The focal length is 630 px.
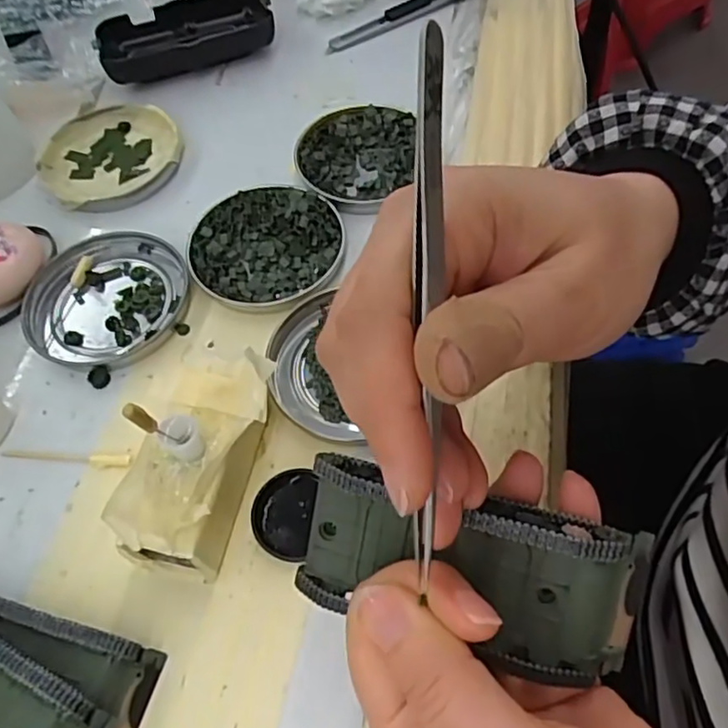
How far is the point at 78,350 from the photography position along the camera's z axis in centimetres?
30.5

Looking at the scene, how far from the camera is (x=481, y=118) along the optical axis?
36.8 cm

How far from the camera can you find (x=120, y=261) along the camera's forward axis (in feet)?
1.09

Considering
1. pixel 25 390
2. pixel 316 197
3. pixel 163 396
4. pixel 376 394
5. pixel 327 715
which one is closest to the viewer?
pixel 376 394

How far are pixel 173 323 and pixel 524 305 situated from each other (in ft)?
0.68

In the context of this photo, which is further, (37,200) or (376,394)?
(37,200)

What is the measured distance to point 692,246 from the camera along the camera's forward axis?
22.6 cm

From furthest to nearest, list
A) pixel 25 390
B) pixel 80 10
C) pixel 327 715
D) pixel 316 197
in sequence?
pixel 80 10
pixel 316 197
pixel 25 390
pixel 327 715

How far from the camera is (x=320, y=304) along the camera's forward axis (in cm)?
30.6

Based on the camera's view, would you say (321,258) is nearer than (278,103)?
Yes

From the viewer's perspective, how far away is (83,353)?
0.997 ft

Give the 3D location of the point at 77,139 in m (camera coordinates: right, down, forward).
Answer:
(-0.175, -0.137, 0.384)

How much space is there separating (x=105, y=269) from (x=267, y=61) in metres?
0.18

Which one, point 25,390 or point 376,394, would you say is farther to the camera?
point 25,390

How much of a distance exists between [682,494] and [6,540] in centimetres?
36.5

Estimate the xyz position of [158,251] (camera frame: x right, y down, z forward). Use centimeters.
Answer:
(-10.8, -5.9, 33.2)

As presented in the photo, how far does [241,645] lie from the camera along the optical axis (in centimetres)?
23.5

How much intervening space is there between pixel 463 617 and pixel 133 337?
0.722 feet

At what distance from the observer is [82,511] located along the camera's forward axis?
26.6cm

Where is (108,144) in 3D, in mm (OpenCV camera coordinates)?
(-154, -132, 379)

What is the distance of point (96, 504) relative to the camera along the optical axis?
0.27 m

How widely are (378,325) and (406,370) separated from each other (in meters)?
0.01

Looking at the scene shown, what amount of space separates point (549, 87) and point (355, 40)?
0.435 ft
